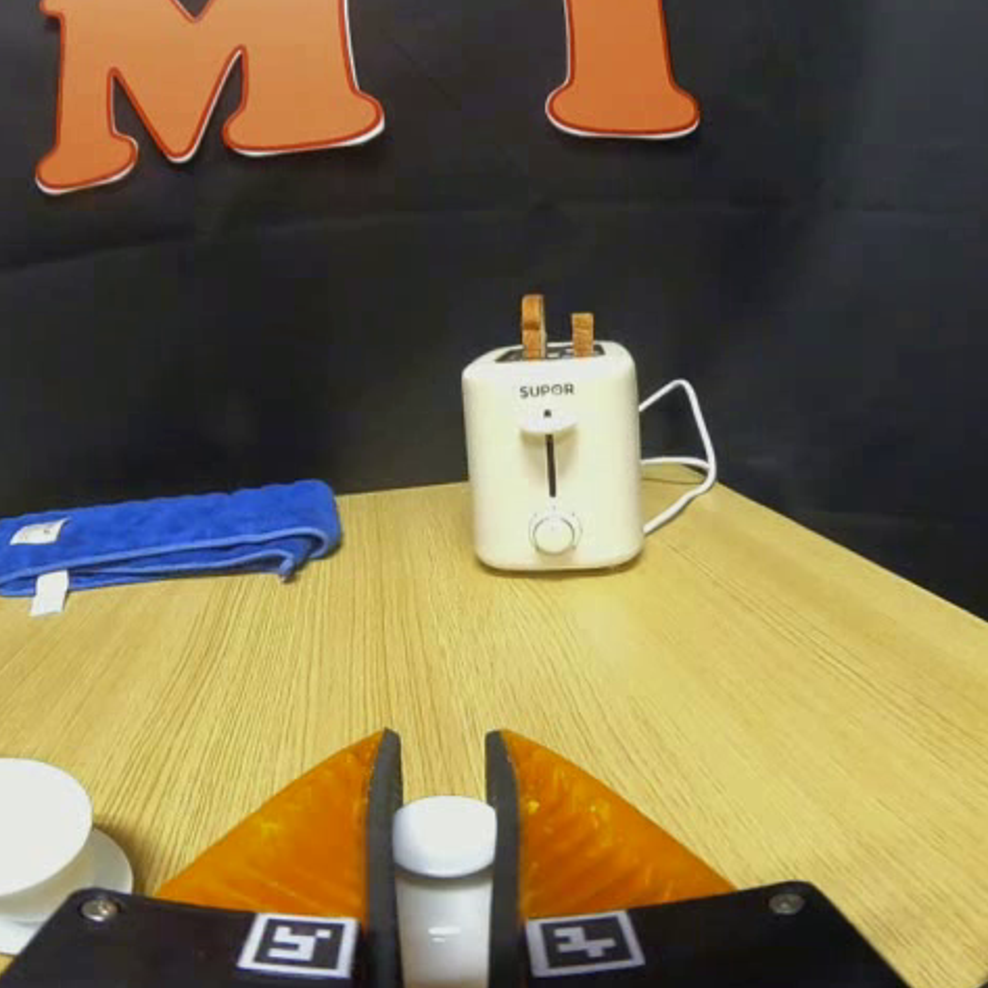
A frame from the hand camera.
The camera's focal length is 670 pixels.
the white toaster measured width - 12.0 centimeters
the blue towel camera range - 56.0 centimeters
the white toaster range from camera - 43.7 centimeters
